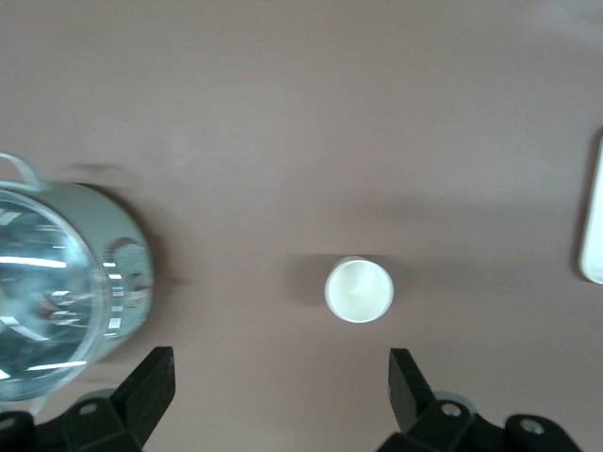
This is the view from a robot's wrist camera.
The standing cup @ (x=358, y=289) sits 455 mm from the camera.
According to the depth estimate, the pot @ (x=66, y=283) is 472 mm from the camera.
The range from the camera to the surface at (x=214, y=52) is 484 mm.
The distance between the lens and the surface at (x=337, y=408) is 542 mm.
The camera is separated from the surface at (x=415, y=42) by 477 mm.
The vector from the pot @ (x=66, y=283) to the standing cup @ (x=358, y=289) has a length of 378 mm.
